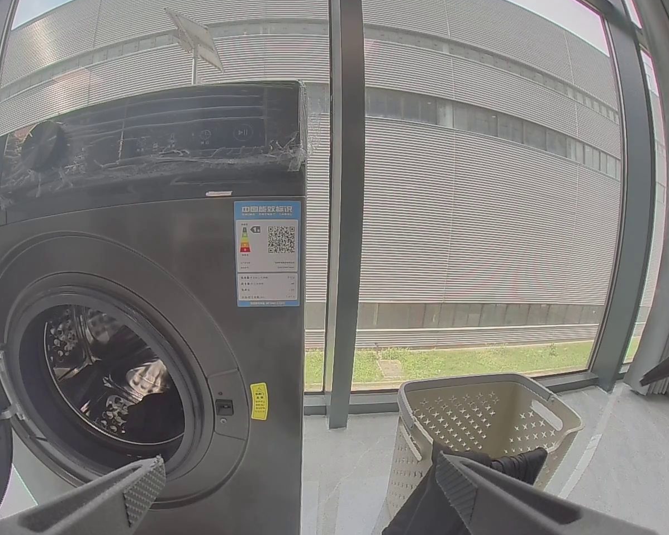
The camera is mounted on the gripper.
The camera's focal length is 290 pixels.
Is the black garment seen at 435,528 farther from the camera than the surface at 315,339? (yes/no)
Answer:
no
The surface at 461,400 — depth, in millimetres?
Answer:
roughly 655 millimetres
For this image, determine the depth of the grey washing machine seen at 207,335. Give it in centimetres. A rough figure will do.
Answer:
roughly 30 centimetres
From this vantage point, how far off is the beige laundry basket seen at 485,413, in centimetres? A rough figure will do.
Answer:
roughly 67 centimetres
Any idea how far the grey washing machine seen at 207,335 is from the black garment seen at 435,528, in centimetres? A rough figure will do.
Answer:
roughly 50 centimetres
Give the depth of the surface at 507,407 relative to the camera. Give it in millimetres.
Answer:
roughly 663 millimetres
